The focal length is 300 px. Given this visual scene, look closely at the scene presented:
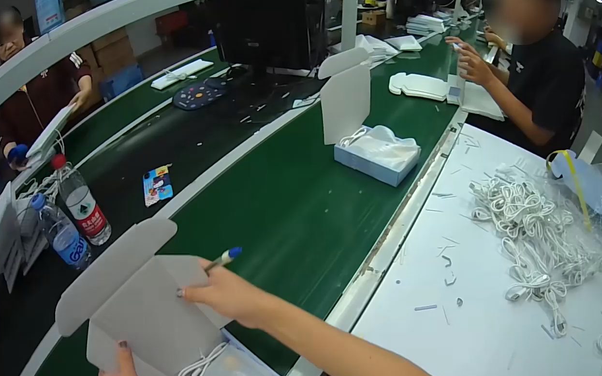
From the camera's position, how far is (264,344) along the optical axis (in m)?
0.494

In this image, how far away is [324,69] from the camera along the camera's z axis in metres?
0.554

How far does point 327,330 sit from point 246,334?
9.89 inches

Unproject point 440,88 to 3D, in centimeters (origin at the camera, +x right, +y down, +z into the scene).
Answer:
(49.0, -37.7, 96.0)

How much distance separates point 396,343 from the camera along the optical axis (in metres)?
0.392

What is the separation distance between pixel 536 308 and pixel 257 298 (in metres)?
0.482

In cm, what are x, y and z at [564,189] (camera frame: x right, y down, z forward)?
(67.6, -1.4, 55.2)

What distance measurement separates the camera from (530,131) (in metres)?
0.704

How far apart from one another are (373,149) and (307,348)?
474 mm

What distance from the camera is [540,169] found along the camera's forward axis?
64.3 centimetres

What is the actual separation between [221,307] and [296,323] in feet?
0.280

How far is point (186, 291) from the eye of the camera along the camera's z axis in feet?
1.028

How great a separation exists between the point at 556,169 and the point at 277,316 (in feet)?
2.468

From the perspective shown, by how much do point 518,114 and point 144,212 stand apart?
1.055 meters

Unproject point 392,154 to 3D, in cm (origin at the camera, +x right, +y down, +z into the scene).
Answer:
(19.9, -7.6, 63.3)

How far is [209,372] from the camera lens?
345mm

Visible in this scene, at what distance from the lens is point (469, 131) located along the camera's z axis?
777 mm

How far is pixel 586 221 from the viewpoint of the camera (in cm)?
47.3
